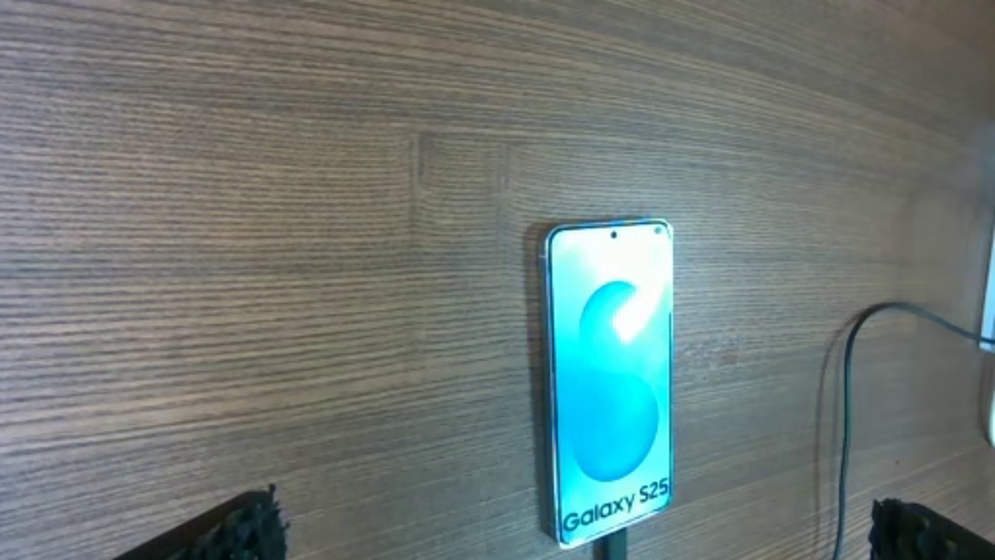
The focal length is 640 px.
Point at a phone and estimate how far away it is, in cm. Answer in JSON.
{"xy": [609, 258], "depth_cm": 27.8}
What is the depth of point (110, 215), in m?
0.18
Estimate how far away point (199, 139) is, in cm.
18.9
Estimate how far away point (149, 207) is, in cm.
18.3
